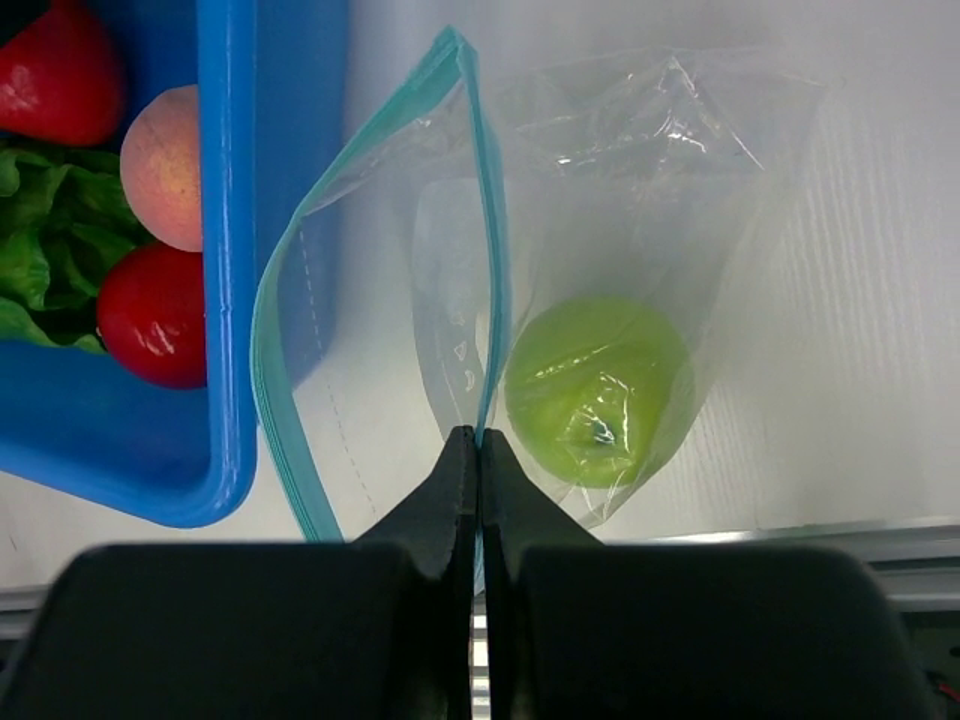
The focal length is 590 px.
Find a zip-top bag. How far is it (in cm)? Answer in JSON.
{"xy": [660, 180], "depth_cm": 26.6}
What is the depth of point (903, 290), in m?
0.25
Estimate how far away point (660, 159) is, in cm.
26.3
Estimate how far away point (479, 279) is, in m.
0.30
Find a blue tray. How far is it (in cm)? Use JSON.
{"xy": [233, 225], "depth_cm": 19.2}
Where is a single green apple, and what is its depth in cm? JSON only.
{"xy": [599, 390], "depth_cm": 23.6}
